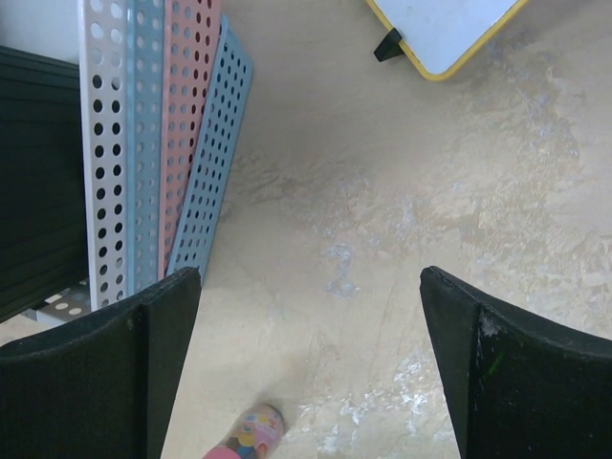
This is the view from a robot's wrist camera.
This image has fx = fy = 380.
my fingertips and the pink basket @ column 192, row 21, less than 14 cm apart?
No
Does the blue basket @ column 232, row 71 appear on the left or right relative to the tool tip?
With the gripper as reference, the blue basket @ column 232, row 71 sits to the left.
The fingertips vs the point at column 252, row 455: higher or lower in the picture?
In the picture, the fingertips appear higher than the point at column 252, row 455.
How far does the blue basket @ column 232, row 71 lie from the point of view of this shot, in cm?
The distance from the camera to the blue basket @ column 232, row 71 is 37.9 cm.
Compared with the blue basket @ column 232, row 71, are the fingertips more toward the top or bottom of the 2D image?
The fingertips are closer to the bottom edge than the blue basket @ column 232, row 71.
